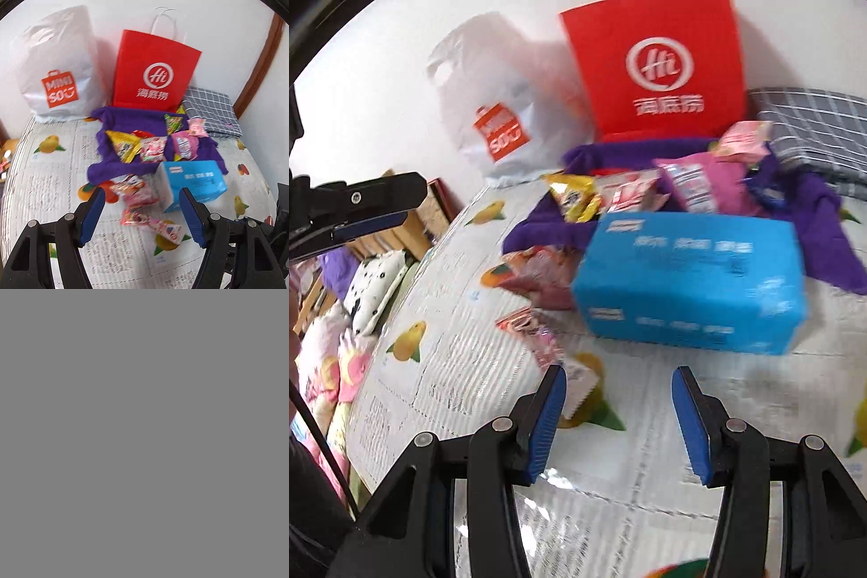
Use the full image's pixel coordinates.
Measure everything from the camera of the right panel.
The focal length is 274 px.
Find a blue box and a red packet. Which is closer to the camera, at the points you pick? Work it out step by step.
Blue box: pixel (694, 285), depth: about 16.0 cm
Red packet: pixel (534, 276), depth: about 21.0 cm
Compare the depths: 16.0 < 21.0
Closer: blue box
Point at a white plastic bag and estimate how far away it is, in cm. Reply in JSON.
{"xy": [499, 120], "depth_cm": 34.1}
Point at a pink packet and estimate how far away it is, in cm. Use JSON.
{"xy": [542, 334], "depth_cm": 21.4}
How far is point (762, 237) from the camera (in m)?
0.169
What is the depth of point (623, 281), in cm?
17.5
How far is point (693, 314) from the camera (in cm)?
16.7
